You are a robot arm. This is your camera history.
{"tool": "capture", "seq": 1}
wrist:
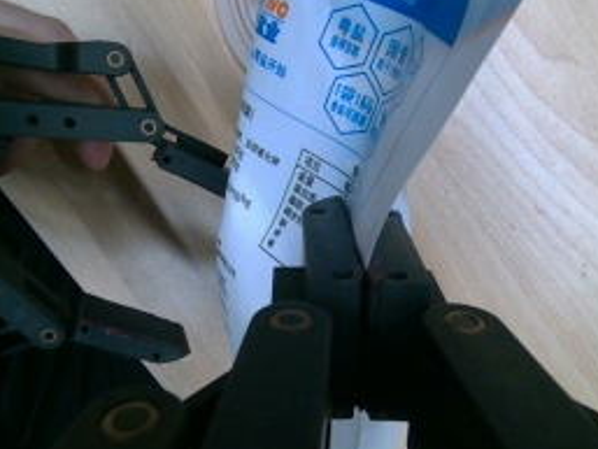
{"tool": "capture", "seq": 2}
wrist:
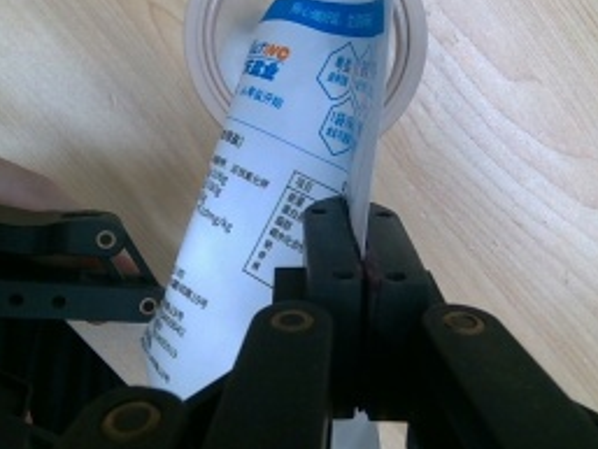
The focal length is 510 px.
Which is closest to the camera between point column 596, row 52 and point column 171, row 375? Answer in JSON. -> {"answer": "point column 171, row 375"}
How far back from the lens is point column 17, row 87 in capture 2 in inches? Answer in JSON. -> {"answer_in": 9.8}
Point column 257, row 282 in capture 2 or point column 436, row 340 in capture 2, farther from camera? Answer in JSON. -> {"answer": "point column 257, row 282 in capture 2"}
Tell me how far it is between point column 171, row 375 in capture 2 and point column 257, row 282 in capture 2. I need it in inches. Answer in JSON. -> {"answer_in": 1.4}
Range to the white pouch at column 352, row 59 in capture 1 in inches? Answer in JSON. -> {"answer_in": 4.4}
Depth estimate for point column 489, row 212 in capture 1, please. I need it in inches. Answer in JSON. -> {"answer_in": 10.1}
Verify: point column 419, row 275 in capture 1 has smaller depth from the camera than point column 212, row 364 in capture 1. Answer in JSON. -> {"answer": true}
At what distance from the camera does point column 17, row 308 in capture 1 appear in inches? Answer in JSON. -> {"answer_in": 6.3}
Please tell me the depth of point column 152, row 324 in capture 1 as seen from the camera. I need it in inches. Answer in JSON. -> {"answer_in": 7.5}
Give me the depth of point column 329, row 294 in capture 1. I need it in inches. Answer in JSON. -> {"answer_in": 3.2}
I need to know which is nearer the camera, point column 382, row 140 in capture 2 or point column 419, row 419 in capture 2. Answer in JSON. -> {"answer": "point column 419, row 419 in capture 2"}
